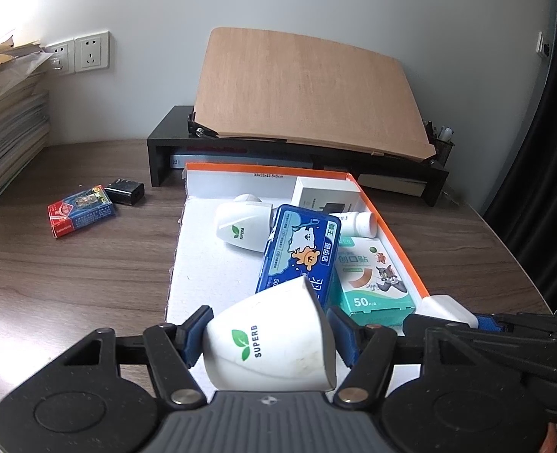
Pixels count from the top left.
The white cup at pixel (269, 346) appears at a camera distance of ten centimetres.
The spot at (89, 197) and the white cup at pixel (269, 346) are thirty-four centimetres apart.
The spot at (346, 81) appears at a camera distance of forty-four centimetres.
Looking through the camera, the spot at (359, 141) is about thirty-eight centimetres away.
The depth at the spot at (86, 304) is twenty-two centimetres.
